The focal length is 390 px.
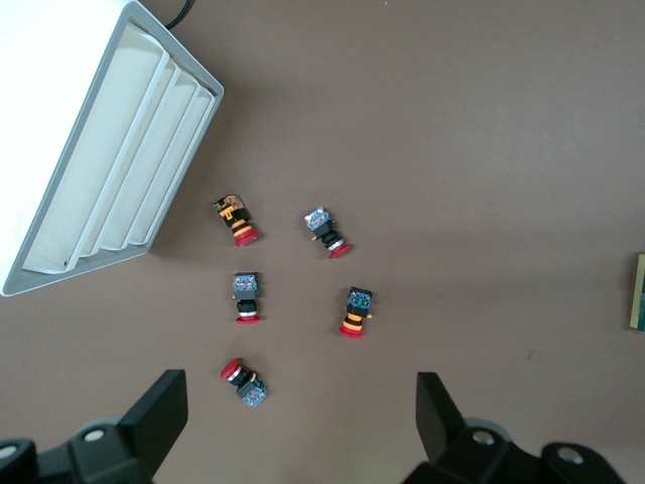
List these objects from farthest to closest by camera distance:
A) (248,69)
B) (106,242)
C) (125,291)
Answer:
(125,291) > (248,69) > (106,242)

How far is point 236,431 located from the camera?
2.189ft

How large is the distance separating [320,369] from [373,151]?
14.31 inches

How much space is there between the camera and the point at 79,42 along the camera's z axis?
320 mm

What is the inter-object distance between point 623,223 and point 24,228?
787mm

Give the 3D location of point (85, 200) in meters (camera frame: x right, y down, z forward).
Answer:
(-0.252, -0.048, 0.405)

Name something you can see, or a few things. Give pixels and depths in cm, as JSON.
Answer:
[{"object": "red-capped buttons", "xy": [248, 386], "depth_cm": 62.7}]

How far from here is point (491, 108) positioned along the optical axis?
592mm

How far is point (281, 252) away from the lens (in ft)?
2.049

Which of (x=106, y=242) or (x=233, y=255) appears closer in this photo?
(x=106, y=242)

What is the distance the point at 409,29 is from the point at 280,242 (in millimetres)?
375

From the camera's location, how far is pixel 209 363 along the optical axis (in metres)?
0.651

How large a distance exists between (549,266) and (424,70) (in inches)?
14.46

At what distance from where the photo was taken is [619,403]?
65.4 cm

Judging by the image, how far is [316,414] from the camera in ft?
2.171

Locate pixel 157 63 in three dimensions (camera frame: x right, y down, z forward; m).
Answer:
(-0.174, -0.189, 0.400)

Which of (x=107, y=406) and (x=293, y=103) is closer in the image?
(x=293, y=103)

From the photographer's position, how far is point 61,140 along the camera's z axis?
1.087 feet
